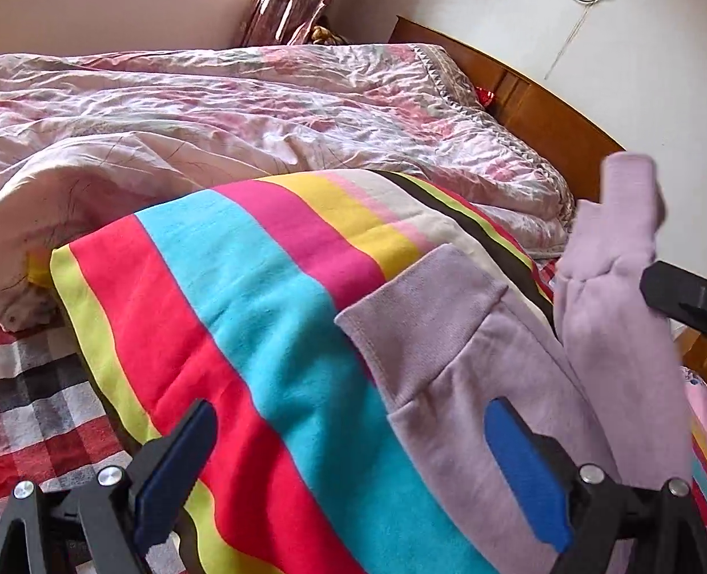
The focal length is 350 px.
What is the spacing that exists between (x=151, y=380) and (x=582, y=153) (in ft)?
5.381

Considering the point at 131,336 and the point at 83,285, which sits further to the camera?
the point at 83,285

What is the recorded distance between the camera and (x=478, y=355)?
20.4cm

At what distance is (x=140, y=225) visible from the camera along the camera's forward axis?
0.234 m

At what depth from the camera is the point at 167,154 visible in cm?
38.1

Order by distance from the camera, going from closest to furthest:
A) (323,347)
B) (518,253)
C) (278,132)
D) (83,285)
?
(323,347), (83,285), (518,253), (278,132)

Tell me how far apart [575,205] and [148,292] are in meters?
1.594

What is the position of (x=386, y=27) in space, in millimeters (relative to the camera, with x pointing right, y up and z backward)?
(188, 1497, -1617)

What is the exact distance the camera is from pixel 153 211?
0.244m

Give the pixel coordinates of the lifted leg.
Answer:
(617, 286)

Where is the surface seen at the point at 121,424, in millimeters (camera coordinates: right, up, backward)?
(-166, -96, -198)

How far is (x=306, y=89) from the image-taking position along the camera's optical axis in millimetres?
1030

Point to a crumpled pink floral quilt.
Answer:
(183, 121)

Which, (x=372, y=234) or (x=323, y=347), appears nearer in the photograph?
(x=323, y=347)

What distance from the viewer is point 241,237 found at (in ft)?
0.711

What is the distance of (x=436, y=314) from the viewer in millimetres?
214

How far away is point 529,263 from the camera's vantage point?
34.4 cm

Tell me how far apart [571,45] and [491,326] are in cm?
166.8

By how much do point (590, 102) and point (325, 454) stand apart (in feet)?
5.590

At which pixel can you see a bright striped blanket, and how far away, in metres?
[262,332], 0.178 metres

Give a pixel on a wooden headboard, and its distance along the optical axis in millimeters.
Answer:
(542, 115), 1270 millimeters
